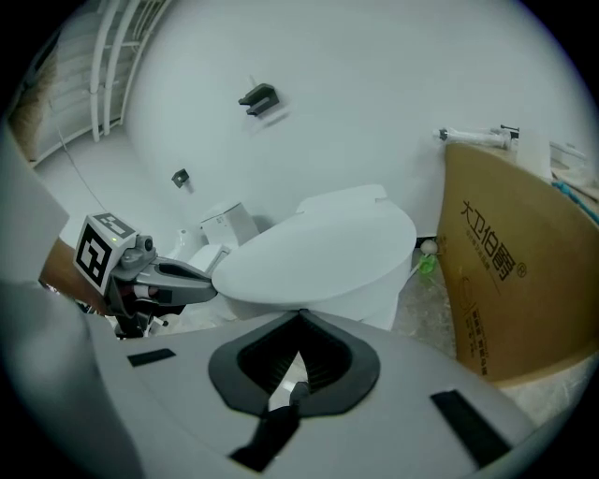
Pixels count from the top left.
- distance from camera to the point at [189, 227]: 177.8 centimetres.
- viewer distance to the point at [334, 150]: 63.1 centimetres.
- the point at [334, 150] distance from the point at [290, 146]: 23.9 centimetres.
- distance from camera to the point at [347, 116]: 50.4 centimetres.
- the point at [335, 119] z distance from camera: 53.0 centimetres.
